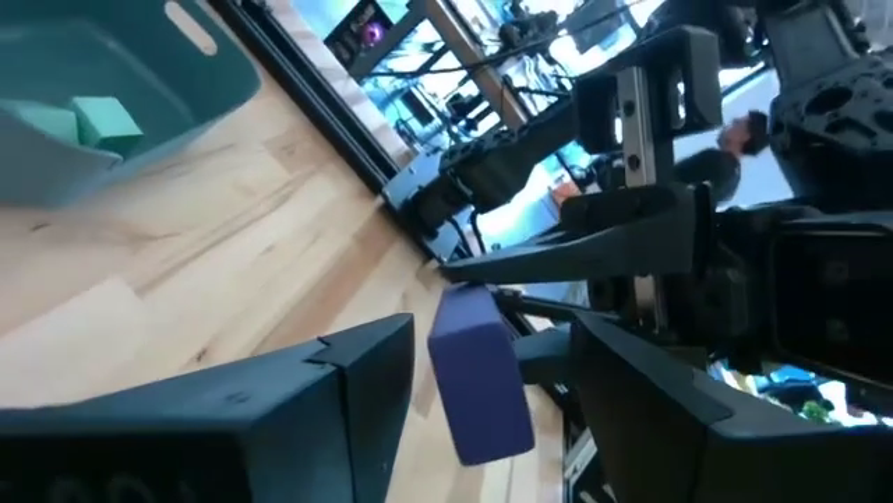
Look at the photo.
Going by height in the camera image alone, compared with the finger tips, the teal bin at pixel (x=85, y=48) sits higher.
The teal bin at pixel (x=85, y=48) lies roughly 41.8 centimeters from the fingertips.
